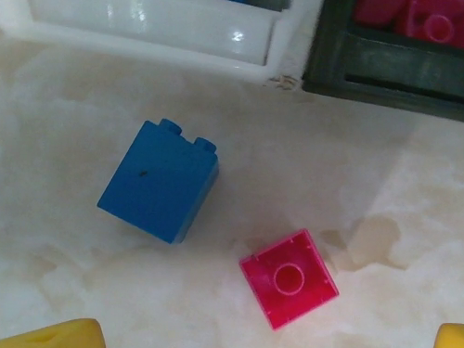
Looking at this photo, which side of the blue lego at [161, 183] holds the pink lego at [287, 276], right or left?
right

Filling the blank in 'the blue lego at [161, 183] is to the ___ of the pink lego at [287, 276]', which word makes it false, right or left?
right

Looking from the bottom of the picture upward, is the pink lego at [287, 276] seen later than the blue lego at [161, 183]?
no

